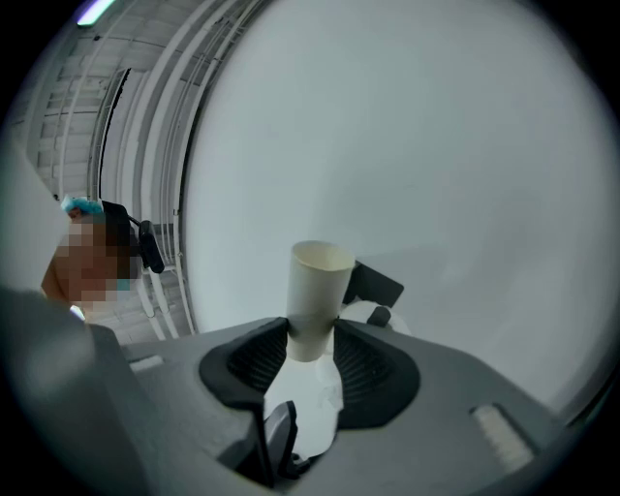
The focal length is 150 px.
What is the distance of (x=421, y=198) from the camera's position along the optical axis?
6.80 inches

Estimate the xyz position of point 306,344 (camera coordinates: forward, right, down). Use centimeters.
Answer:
(10.7, -0.4, 8.0)

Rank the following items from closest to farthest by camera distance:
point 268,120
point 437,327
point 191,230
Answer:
point 437,327
point 268,120
point 191,230

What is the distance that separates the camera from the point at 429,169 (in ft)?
0.526

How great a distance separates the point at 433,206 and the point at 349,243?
0.463 feet

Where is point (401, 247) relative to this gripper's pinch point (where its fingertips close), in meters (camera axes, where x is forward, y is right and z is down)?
(0.089, 0.140, -0.052)

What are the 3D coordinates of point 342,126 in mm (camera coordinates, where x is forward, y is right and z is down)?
(225, 58, -224)

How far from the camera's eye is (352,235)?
241mm

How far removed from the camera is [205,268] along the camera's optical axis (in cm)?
75.1

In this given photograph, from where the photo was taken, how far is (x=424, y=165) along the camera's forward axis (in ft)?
0.536

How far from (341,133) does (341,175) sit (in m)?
0.086

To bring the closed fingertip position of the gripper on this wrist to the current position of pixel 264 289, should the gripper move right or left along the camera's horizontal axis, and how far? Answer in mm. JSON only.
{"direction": "left", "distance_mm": 126}

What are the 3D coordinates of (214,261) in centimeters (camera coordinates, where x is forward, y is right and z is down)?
(64.5, -47.8, 7.1)

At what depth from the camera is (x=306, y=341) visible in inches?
4.16

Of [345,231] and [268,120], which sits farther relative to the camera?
[268,120]

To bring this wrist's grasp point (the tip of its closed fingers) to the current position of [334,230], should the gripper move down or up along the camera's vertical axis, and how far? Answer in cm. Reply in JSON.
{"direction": "up", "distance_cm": 8.3}

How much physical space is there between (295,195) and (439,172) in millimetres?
260

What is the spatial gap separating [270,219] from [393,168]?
0.287m

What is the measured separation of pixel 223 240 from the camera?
55.0 centimetres

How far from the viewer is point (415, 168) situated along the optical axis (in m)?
0.172

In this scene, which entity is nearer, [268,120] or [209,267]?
[268,120]

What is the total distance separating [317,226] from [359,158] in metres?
0.143

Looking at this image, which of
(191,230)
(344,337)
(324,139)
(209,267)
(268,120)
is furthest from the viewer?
(191,230)

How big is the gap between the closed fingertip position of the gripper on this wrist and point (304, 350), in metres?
0.035

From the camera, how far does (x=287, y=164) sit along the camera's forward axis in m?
0.311

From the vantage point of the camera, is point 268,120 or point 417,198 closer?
point 417,198

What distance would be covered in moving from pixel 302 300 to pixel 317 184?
0.234 meters
